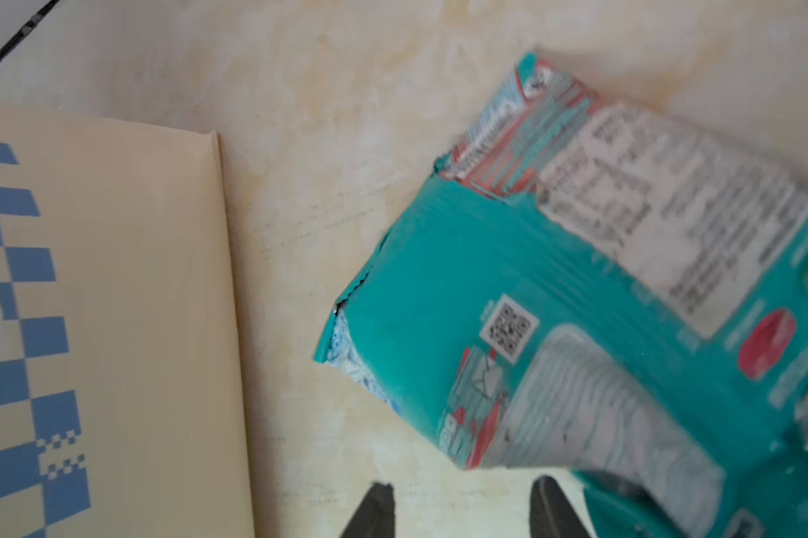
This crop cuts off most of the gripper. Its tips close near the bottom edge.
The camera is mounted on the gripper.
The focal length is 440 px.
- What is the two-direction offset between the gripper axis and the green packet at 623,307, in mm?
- right by 41 millimeters, up by 26 millimeters
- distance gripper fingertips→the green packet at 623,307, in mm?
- 60 millimeters
